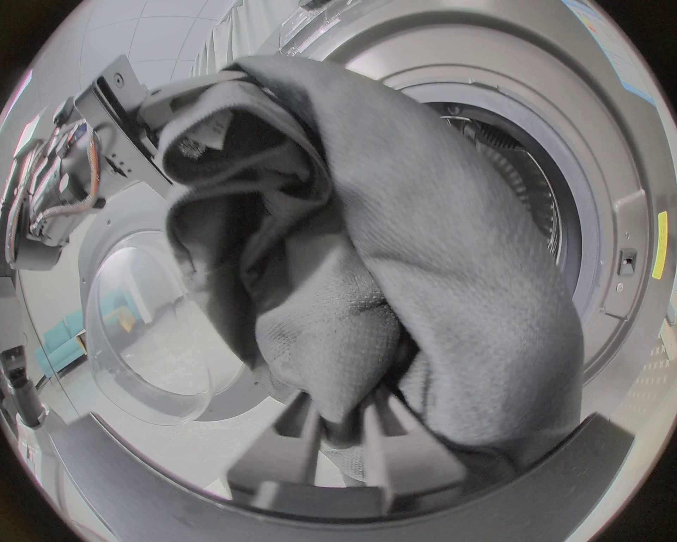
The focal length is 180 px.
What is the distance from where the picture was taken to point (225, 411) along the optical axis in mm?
260

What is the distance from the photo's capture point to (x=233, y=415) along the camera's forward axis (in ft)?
0.880

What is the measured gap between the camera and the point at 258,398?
0.283 meters

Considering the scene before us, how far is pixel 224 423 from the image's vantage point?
0.846 ft

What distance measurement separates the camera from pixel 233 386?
0.260 meters

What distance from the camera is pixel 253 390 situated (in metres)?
0.275
